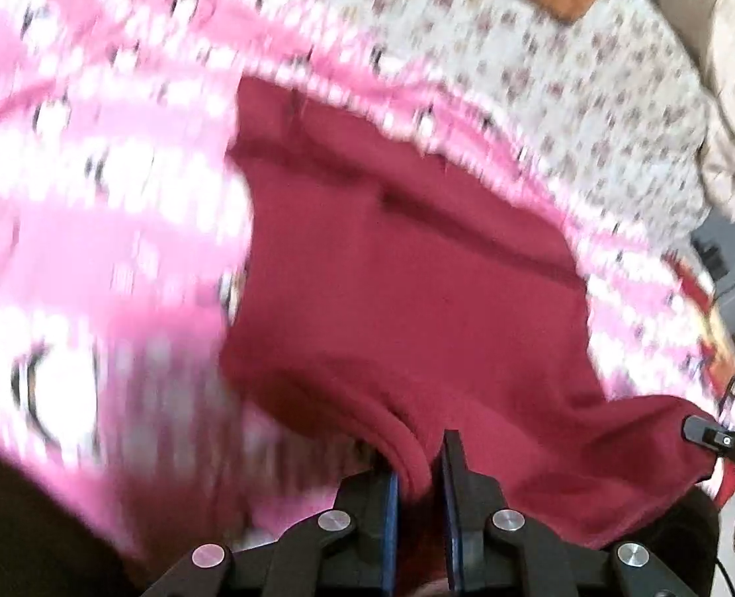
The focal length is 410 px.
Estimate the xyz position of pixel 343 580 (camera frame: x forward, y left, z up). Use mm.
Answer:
(60, 6, -50)

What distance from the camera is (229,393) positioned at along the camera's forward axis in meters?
0.19

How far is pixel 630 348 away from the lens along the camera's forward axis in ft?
1.56

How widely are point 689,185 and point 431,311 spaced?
98.9 centimetres

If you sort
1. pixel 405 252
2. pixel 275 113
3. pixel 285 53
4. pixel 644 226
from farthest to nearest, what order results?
1. pixel 644 226
2. pixel 285 53
3. pixel 275 113
4. pixel 405 252

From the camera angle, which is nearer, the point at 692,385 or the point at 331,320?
the point at 331,320

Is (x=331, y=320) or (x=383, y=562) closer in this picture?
(x=383, y=562)

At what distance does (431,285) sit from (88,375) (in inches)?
8.33

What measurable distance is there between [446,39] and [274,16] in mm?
257

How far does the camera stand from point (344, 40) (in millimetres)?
468

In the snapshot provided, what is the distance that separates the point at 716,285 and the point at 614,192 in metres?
0.74

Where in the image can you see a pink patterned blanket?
[65, 179]

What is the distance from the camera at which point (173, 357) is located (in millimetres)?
188

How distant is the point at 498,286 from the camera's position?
0.31m

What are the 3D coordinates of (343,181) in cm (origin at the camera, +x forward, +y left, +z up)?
(30.9, 2.0, 9.1)

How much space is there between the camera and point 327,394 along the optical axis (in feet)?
0.39

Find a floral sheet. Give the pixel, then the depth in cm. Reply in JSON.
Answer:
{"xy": [554, 86], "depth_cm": 60.5}

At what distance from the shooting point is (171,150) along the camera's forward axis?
0.25 metres

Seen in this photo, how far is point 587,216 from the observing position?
695mm
